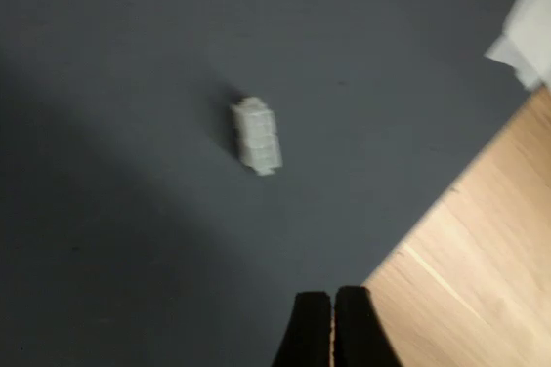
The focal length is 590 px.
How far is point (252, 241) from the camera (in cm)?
26.5
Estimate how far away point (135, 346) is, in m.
0.26
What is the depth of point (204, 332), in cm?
26.8
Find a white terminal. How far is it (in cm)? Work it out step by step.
Pixel: (258, 142)
Opposite edges: (250, 97), (263, 175)
Apparent size = √((263 - 250)² + (175 - 97)²) = 79 px
Real size ≈ 3.2 cm
Depth = focal length × real size / apparent size = 590 × 3.2 / 79 = 23.9 cm
